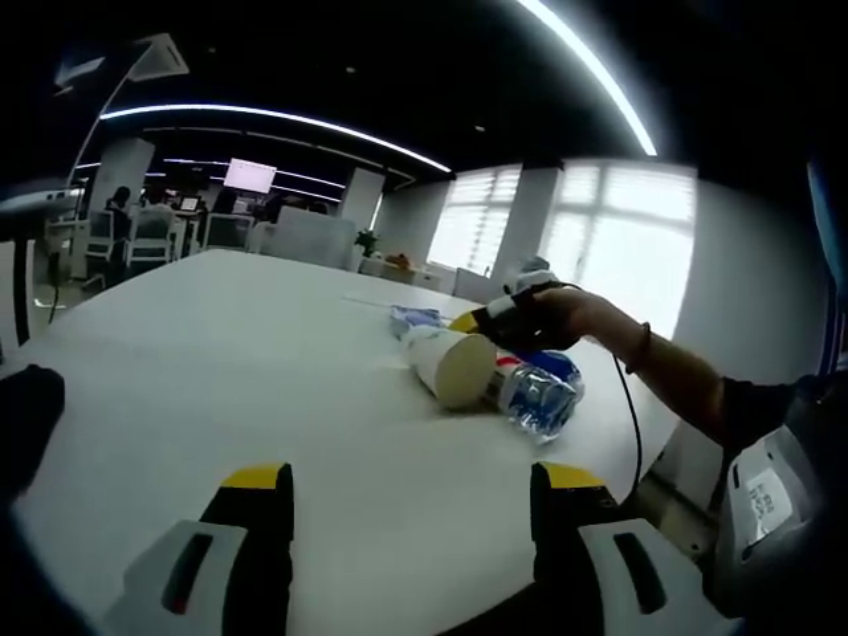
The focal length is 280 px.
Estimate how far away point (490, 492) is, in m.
0.164
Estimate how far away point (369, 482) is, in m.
0.147
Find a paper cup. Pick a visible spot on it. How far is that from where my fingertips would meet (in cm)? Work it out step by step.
Where the fingertips would meet: at (414, 444), depth ~ 12.4 cm
Paper cup: at (452, 361), depth ~ 25.2 cm
Forward = object depth - fingertip depth = 25.2 - 12.4 = 12.8 cm
Right of the fingertips ~ 3.2 cm
Down from the fingertips ~ -2.8 cm
Straight-line distance = sqrt(forward**2 + right**2 + down**2) = sqrt(12.8**2 + 3.2**2 + (-2.8)**2) = 13.5 cm
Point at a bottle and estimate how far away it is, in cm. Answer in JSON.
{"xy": [539, 400], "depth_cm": 24.2}
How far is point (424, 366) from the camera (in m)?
0.267
